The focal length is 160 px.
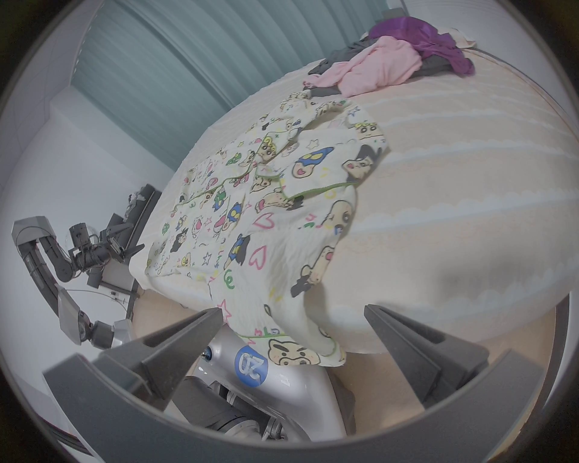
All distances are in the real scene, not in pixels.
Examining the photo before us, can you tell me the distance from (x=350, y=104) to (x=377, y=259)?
0.846 ft

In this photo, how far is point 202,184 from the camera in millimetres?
405

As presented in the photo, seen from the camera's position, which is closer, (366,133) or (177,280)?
(366,133)

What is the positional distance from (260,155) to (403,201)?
0.239m

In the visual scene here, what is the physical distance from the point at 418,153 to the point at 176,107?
87.00 inches

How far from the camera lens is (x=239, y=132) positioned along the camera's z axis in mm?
488

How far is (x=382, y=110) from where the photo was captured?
0.612 ft

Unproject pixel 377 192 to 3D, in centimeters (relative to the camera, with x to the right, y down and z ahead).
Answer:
(8.6, -3.8, 13.9)

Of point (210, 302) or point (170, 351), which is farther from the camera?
point (210, 302)

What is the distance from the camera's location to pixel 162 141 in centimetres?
159.7

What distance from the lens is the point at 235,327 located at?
0.144m

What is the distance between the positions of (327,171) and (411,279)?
126mm

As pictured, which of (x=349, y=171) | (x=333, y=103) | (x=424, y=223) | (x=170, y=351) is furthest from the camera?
(x=333, y=103)

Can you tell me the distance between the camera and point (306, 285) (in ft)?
0.390

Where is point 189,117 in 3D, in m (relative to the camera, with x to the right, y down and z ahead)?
(-1.158, -1.320, 1.357)

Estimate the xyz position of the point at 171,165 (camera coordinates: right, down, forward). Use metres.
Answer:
(-1.882, -1.052, 2.003)

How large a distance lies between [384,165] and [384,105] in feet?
0.514

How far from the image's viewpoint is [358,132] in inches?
6.80

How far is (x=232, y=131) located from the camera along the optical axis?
569mm

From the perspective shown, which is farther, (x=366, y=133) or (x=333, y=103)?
(x=333, y=103)

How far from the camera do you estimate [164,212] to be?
1.874ft

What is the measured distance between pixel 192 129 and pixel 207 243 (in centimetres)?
206.8

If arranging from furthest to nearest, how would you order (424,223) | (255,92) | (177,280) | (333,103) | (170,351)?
(255,92) → (177,280) → (333,103) → (424,223) → (170,351)
